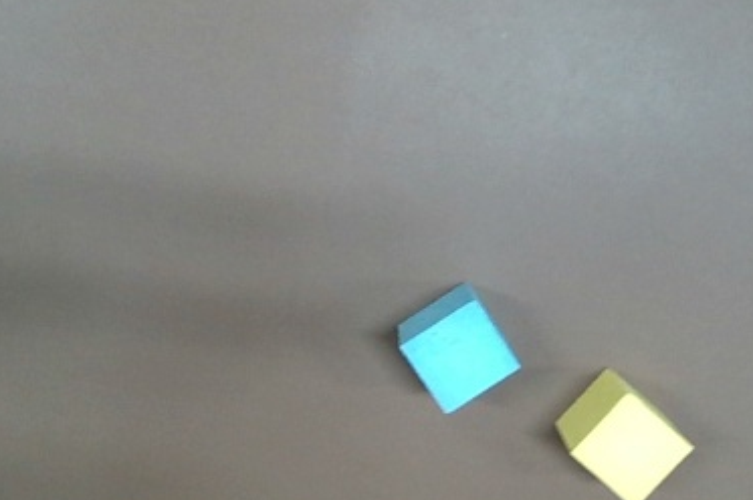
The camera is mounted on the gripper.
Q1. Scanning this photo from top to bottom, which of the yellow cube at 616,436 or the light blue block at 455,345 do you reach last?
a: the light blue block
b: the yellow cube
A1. b

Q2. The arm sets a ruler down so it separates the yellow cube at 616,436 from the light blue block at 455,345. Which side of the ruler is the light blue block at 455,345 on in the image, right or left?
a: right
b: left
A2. b

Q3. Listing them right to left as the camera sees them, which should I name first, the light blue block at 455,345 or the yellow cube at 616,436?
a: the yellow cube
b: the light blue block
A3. a

